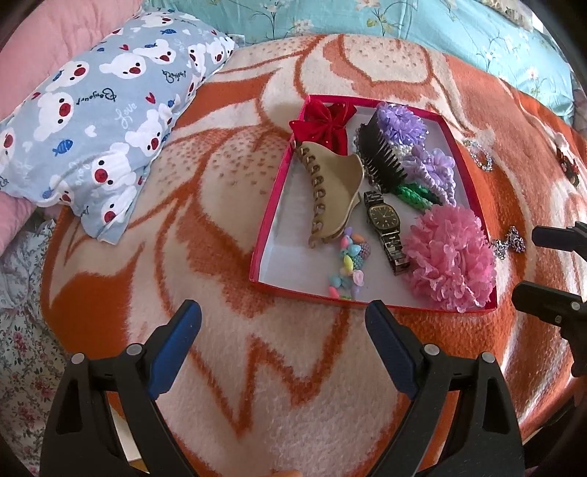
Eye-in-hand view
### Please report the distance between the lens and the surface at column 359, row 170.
0.183 meters.

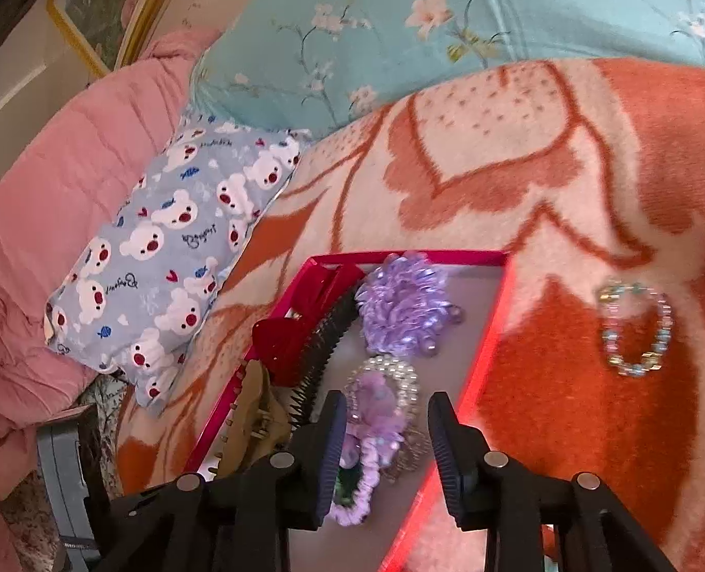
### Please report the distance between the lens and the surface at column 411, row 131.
0.384 meters.

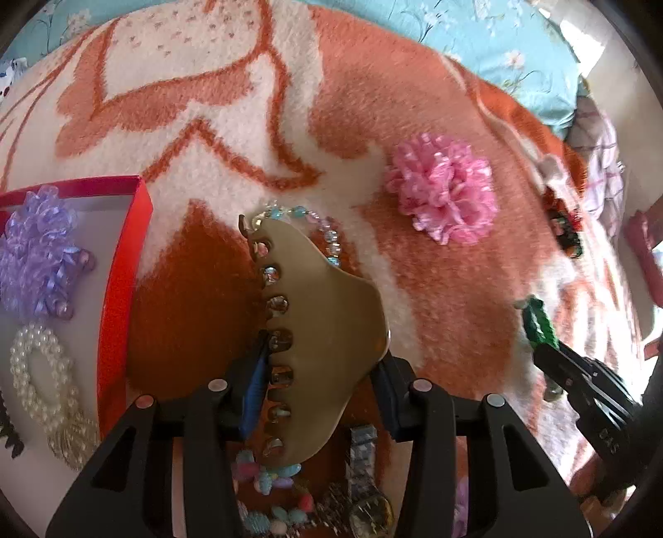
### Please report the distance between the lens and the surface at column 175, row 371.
0.102 meters.

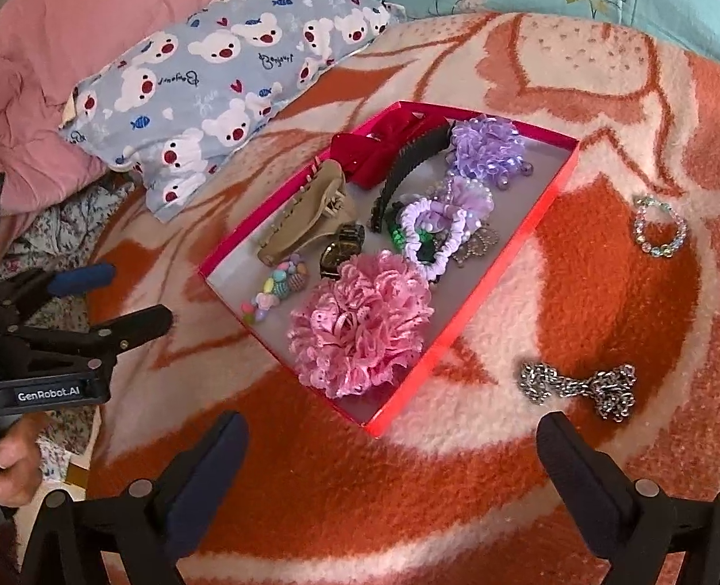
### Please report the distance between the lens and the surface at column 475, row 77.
0.379 meters.

